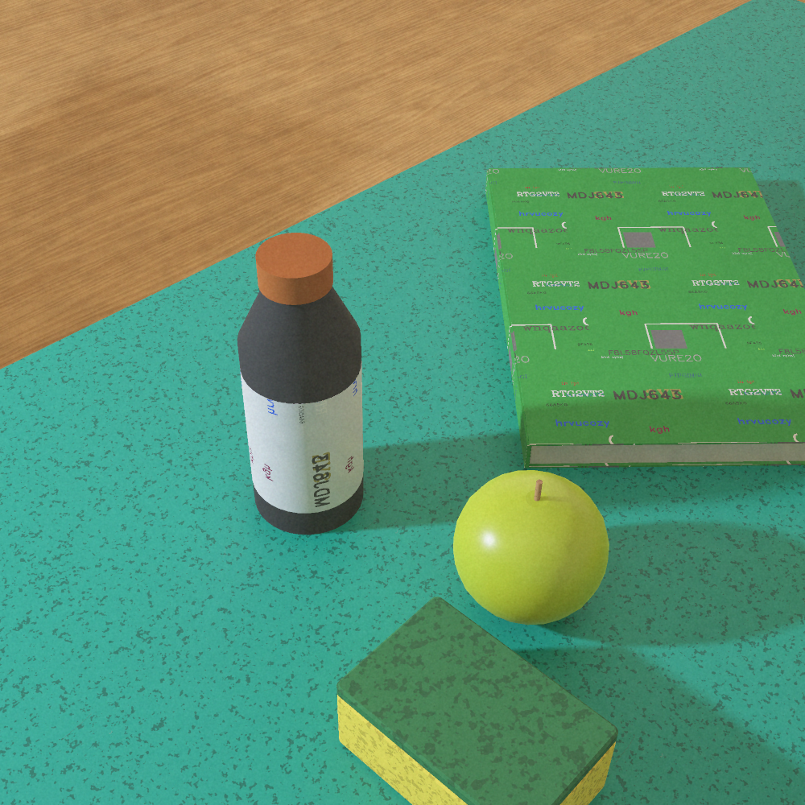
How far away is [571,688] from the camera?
472 mm

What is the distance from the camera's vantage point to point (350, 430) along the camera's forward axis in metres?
0.498

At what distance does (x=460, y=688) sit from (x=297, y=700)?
0.077 m

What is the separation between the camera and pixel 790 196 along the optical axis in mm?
737

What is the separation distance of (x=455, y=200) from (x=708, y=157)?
179 millimetres

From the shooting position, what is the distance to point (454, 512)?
1.771 ft

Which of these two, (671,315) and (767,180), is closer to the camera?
(671,315)

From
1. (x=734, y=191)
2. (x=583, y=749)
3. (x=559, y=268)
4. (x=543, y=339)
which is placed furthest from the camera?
(x=734, y=191)

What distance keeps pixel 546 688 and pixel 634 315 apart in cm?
25.8

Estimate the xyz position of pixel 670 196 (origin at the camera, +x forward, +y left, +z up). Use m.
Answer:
(0.706, -0.164, 0.126)

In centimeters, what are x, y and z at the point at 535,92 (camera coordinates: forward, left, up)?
(224.6, -25.8, 60.0)

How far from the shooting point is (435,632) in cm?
44.3

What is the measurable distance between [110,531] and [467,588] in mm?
168

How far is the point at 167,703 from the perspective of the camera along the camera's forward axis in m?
0.464

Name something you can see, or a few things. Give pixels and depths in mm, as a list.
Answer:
- sponge [469, 720]: 416 mm

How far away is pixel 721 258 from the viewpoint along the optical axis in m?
0.660

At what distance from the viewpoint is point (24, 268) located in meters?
1.819

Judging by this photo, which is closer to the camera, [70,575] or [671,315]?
[70,575]
